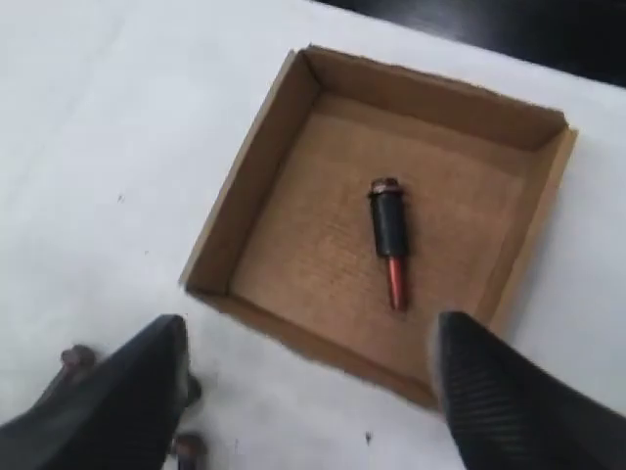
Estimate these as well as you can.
Can you estimate how wide the cardboard box @ [313, 236] actually is, in cm? Format: JSON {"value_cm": 15.8}
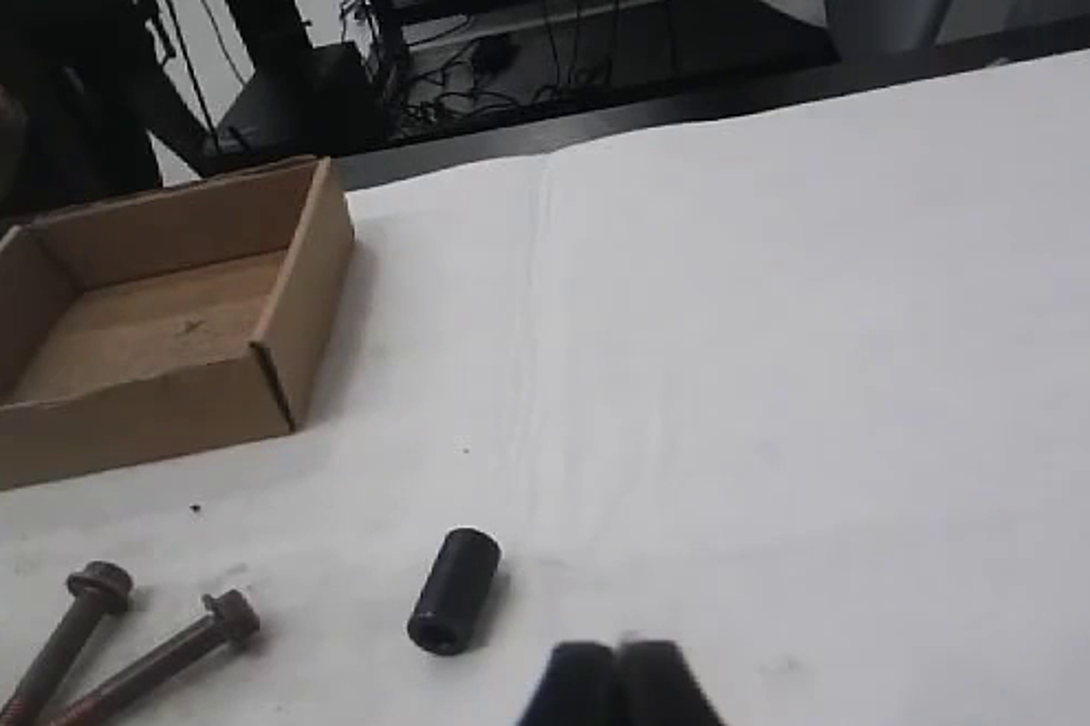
Can you estimate how wide the lone sleeve @ [452, 590] actually is, in cm? Format: JSON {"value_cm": 2.0}
